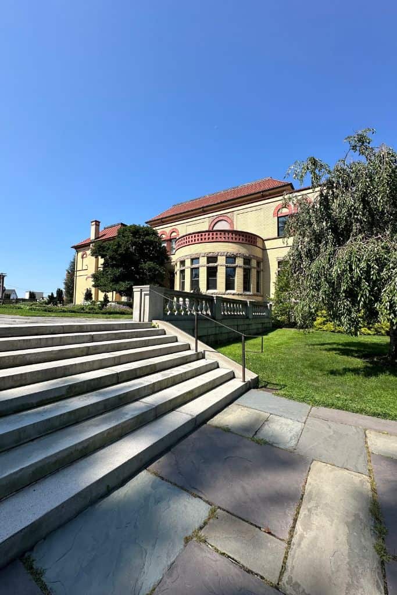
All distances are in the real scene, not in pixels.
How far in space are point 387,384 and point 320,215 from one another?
5.31 m

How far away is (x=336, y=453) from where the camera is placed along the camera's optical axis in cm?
289

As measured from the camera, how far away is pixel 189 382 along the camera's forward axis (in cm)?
445

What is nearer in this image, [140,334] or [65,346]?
[65,346]

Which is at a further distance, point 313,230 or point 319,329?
point 319,329

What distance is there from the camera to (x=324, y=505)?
2.11m

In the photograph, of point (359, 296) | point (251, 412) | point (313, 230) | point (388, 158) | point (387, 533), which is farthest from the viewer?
point (313, 230)

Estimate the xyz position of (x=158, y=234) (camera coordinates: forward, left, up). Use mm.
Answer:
(30484, 4795, 7650)

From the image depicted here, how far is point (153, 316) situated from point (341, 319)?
479 cm

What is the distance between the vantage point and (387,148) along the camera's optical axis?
679 cm

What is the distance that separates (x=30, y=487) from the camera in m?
1.99

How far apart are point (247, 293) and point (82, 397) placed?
61.2 ft

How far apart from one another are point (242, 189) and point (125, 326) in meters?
26.2

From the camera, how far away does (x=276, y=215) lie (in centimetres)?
2317

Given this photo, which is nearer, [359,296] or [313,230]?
[359,296]

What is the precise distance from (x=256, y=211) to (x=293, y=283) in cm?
1690

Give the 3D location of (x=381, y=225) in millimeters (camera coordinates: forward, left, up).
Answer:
(7168, -5222, 2048)

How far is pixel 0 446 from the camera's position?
219 centimetres

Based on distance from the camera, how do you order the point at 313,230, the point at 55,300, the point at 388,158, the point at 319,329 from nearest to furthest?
the point at 388,158 < the point at 313,230 < the point at 319,329 < the point at 55,300

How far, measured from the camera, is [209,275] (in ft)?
69.2

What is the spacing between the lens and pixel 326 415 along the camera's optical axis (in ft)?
12.8

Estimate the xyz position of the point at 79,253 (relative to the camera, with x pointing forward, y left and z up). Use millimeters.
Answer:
(37812, 17929, 6691)

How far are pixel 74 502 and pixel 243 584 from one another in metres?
1.29
